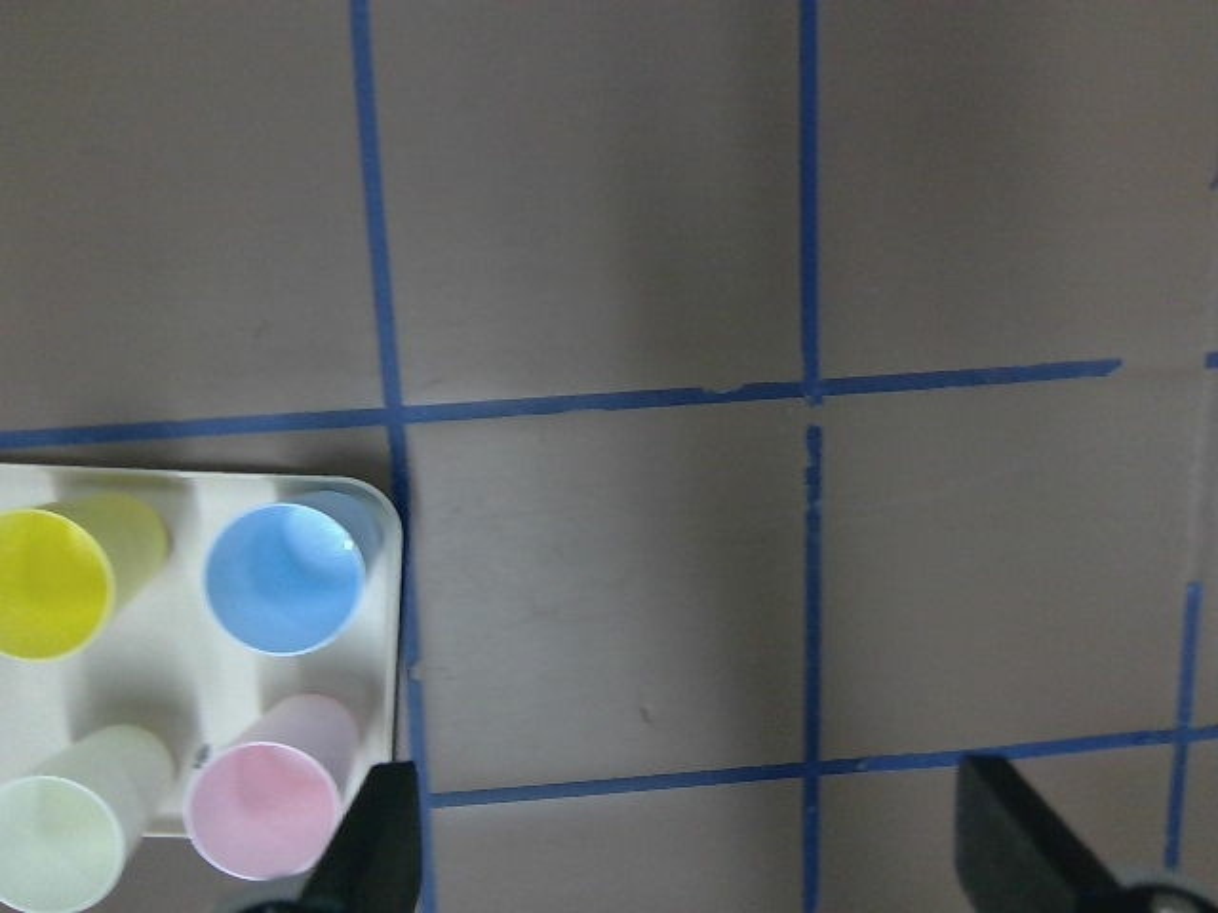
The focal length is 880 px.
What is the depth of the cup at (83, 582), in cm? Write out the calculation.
True size: about 7.2 cm
Opposite edges: (83, 499), (83, 645)
Size in pixels = 645 - 499 = 146 px
Depth = focal length * true size / size in pixels = 880 * 7.2 / 146 = 43.4 cm
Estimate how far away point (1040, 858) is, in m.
0.116
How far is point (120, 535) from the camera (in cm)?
44.3
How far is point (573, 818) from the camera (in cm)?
54.5
